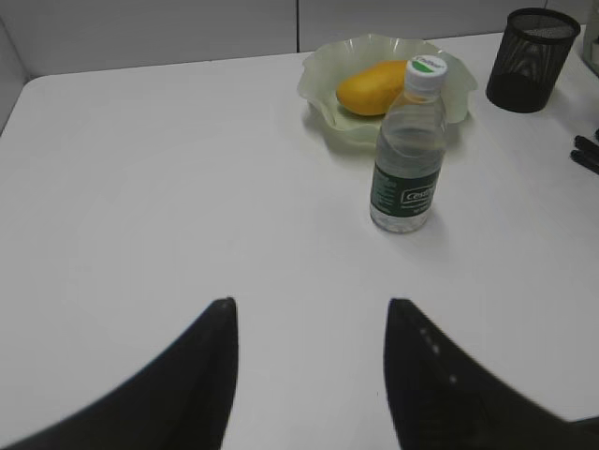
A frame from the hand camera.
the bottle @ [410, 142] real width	0.05 metres
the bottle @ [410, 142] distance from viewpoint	0.37 metres
